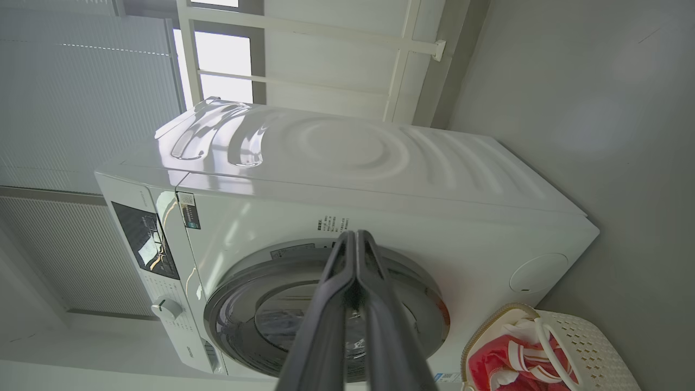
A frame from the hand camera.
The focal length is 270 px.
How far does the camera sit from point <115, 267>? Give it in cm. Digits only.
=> 192.8
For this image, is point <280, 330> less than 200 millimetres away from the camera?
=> no
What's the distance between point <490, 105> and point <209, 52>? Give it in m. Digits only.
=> 1.131
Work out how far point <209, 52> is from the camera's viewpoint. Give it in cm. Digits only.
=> 113.1
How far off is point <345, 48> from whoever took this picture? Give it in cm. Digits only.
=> 110.3
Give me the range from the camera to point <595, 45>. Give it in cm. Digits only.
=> 49.4
